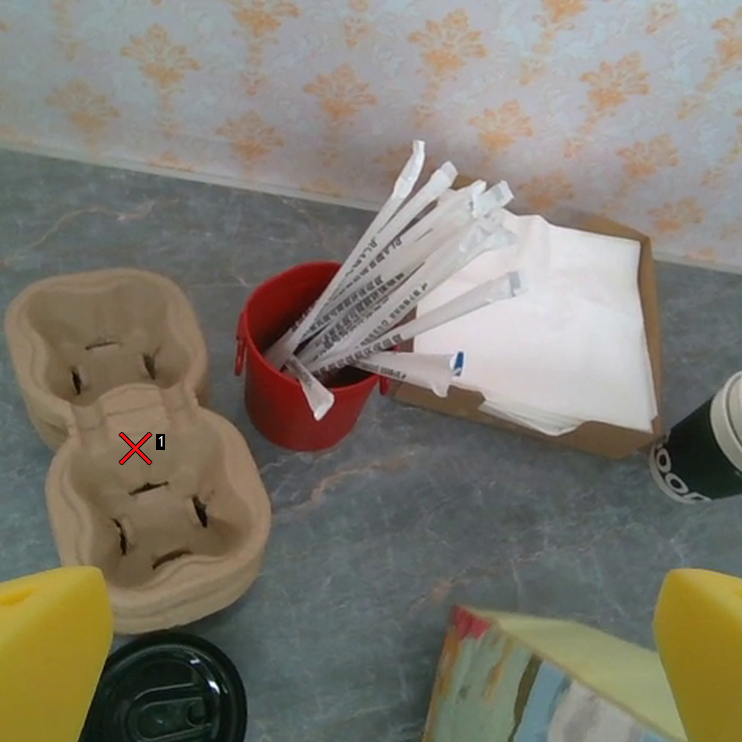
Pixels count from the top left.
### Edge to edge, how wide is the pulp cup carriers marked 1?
The pulp cup carriers marked 1: about 9.5 centimeters.

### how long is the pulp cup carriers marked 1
Estimated 22.1 centimeters.

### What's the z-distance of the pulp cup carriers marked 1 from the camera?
Roughly 33.7 centimeters.

